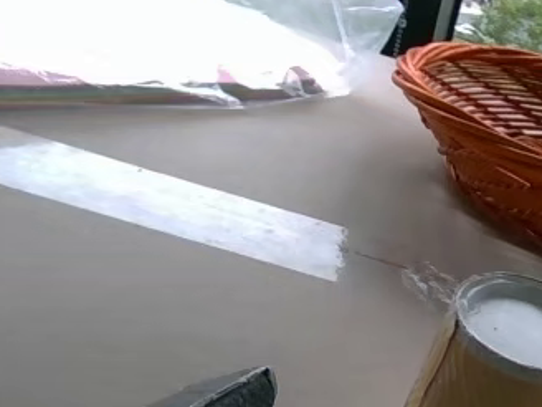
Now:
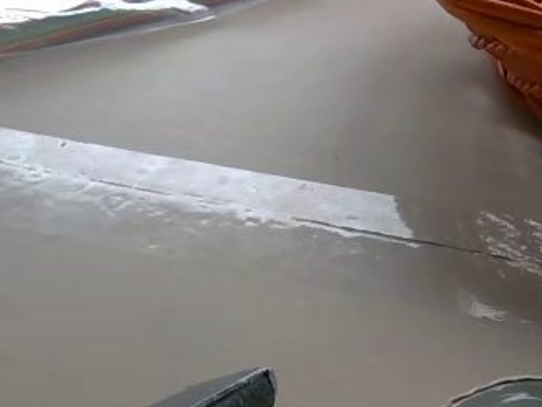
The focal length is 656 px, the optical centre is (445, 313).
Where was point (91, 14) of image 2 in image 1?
[157, 88]
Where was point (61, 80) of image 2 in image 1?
[128, 128]
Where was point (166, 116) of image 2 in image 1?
[213, 164]
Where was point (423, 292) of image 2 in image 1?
[404, 294]
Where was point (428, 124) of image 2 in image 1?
[402, 200]
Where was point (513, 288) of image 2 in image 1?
hidden
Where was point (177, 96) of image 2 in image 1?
[219, 153]
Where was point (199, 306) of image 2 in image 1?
[250, 281]
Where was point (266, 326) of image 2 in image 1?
[298, 299]
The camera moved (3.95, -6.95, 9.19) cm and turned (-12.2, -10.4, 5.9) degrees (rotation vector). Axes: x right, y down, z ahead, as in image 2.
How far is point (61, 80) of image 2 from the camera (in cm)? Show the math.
In image 1: (128, 128)
Lens distortion: small
Corrected for the turn = (128, 128) rotated by (12.2, 10.4, -5.9) degrees = (222, 14)
Shift in x = 222 − 61 = 161 px
Pixels from centre = 222 − 445 = -223 px
Depth = (focal length × move right − pixels from centre × move ahead) ÷ shift = (656 × 3.95 − (-223) × 9.19) ÷ 161 = (2591.2 − (-2049.37)) ÷ 161 = 4640.57 ÷ 161 = 28.8 cm
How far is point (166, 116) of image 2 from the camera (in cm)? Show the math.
In image 1: (213, 164)
Lens distortion: small
Corrected for the turn = (213, 164) rotated by (12.2, 10.4, -5.9) degrees = (308, 39)
Shift in x = 308 − 166 = 142 px
Pixels from centre = 308 − 445 = -137 px
Depth = (focal length × move right − pixels from centre × move ahead) ÷ shift = (656 × 3.95 − (-137) × 9.19) ÷ 142 = (2591.2 − (-1259.03)) ÷ 142 = 3850.23 ÷ 142 = 27.1 cm
